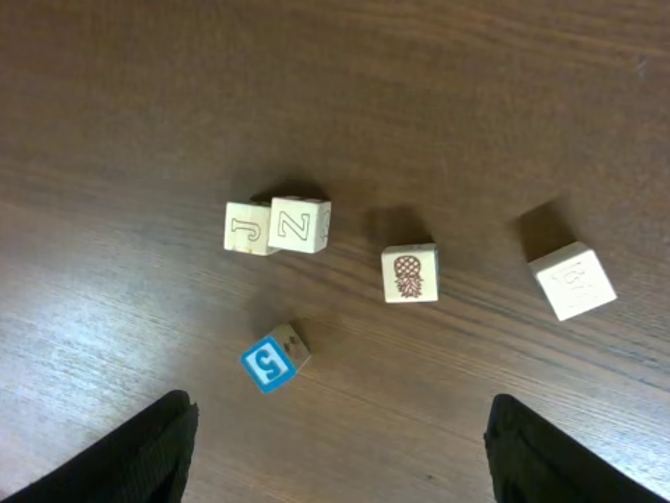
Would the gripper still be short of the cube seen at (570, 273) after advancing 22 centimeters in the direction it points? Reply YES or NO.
NO
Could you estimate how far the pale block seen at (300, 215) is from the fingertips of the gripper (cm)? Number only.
18.4
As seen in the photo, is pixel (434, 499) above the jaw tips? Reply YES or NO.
NO
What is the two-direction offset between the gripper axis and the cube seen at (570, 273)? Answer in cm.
12.1 right and 3.8 down
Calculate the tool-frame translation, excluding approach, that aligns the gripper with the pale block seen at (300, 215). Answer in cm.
2.3 left and 2.2 down
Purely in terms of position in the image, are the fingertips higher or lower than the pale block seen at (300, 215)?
lower
